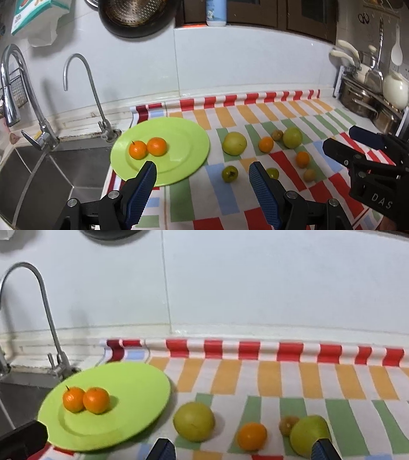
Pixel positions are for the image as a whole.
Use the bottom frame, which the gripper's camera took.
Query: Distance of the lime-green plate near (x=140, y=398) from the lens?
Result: It's roughly 15.0 in from the lens.
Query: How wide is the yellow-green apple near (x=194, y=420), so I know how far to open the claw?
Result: Around 2.0 in across.
